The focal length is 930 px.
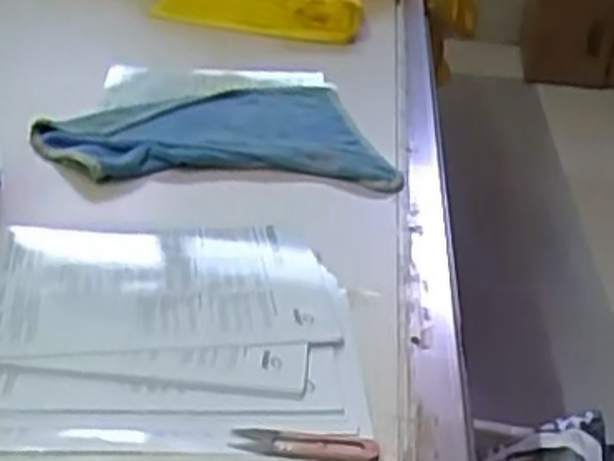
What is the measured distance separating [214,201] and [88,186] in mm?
132

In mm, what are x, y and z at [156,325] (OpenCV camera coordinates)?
(-120, 76, 742)

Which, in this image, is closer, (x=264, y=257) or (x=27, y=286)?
(x=27, y=286)

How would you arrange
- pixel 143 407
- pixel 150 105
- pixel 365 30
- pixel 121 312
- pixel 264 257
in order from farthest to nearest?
1. pixel 365 30
2. pixel 150 105
3. pixel 264 257
4. pixel 121 312
5. pixel 143 407

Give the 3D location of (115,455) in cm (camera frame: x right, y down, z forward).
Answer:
(-12.9, 15.1, 62.1)

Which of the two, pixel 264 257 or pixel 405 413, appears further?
pixel 264 257

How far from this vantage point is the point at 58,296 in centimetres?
76.0

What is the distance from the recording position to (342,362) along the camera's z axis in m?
0.72

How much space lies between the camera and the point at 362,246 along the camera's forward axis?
3.044 feet

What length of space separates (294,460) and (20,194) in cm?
46.3

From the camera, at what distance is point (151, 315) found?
0.75 metres

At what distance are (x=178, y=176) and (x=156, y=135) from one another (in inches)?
2.55

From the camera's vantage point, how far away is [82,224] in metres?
0.97

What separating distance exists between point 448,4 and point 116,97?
0.77 metres

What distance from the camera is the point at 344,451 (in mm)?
640

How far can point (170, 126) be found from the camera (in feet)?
3.41

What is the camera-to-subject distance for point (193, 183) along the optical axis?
979 mm

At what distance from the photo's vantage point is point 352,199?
0.98 meters

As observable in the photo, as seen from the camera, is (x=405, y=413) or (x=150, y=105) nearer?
(x=405, y=413)

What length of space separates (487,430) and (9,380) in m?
0.82

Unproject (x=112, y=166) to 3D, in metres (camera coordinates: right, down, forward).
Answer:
(-0.198, -0.065, 0.943)

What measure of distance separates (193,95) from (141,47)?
281 millimetres

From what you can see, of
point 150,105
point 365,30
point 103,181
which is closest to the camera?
point 103,181
